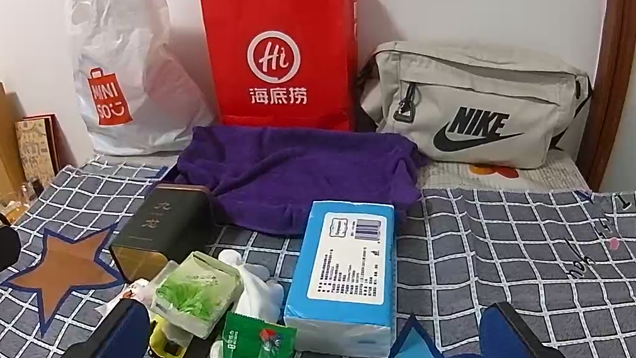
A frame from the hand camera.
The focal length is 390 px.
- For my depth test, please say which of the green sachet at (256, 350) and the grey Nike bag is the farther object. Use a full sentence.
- Of the green sachet at (256, 350) and the grey Nike bag, the more remote from the camera is the grey Nike bag.
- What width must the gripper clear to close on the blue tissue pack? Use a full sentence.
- A grasp on the blue tissue pack requires a jaw opening of about 9.1 centimetres.
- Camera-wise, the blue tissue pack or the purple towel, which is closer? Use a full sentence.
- Checking the blue tissue pack against the purple towel, the one with less depth is the blue tissue pack.
